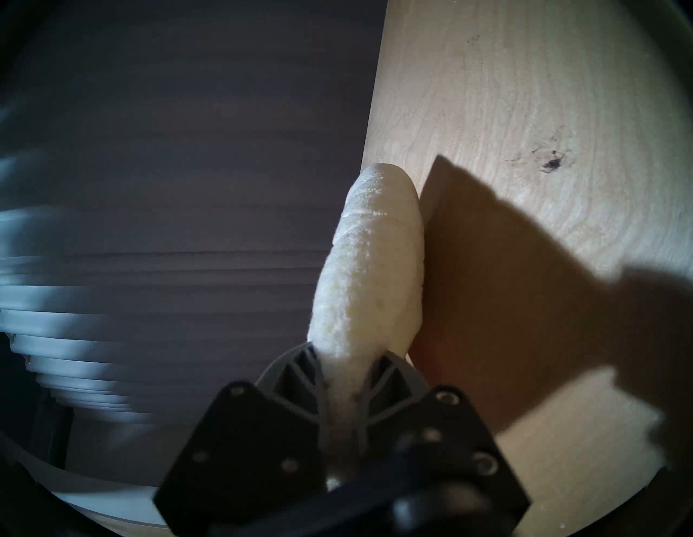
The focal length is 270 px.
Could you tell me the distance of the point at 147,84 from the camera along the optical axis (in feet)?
2.044

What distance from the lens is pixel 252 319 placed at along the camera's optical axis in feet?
4.232

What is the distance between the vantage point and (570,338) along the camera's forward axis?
0.103 meters

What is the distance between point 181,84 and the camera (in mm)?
653

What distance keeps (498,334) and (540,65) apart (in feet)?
0.482

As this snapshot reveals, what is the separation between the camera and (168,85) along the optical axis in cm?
64.4

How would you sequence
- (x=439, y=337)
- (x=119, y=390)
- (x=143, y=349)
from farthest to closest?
(x=119, y=390) > (x=143, y=349) > (x=439, y=337)

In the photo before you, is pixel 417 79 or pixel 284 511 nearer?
pixel 284 511

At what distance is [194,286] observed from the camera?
3.617 feet

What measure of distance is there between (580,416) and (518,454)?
0.167 feet

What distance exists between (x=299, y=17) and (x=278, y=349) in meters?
1.471

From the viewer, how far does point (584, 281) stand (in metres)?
0.097

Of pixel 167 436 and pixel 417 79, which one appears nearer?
pixel 417 79

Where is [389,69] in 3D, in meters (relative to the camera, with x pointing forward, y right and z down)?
(0.269, 0.052, -0.218)

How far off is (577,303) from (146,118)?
1.021m

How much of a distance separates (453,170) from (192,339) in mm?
1484

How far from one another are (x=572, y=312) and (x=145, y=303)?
1430 millimetres

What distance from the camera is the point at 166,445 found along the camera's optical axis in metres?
1.830

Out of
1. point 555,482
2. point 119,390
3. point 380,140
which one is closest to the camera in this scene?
point 555,482

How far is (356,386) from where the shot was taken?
0.091 meters

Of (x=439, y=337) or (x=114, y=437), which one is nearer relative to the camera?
(x=439, y=337)

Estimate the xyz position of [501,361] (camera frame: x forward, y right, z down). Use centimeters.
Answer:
(14.4, 9.3, 5.5)

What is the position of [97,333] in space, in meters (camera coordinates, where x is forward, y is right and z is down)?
(1.177, -1.298, 0.356)
